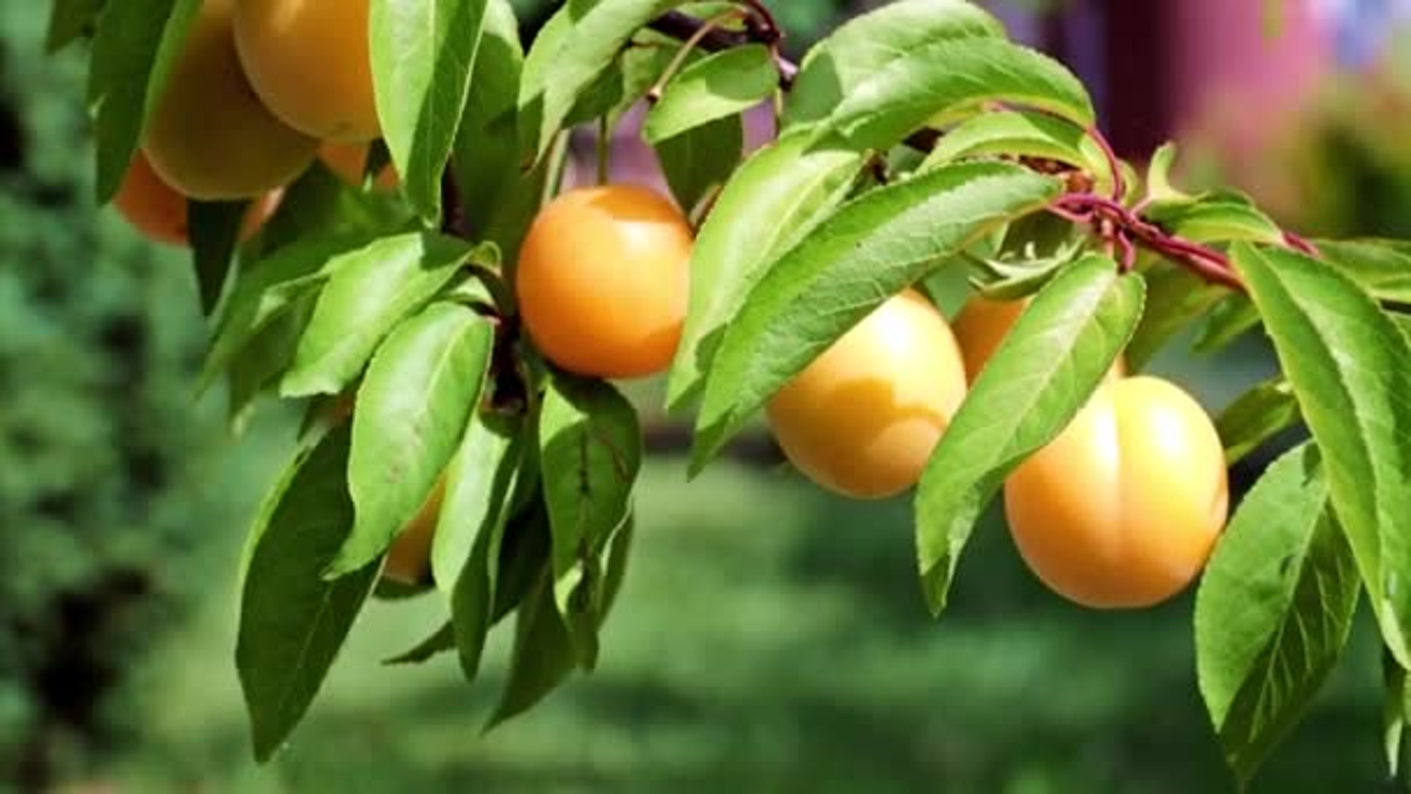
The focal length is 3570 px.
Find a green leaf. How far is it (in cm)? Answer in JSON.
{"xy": [850, 279], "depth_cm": 61.0}
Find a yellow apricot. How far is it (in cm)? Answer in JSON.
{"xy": [1122, 497], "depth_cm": 65.0}
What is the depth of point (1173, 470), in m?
0.650
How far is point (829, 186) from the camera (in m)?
0.641
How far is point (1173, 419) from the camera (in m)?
0.652
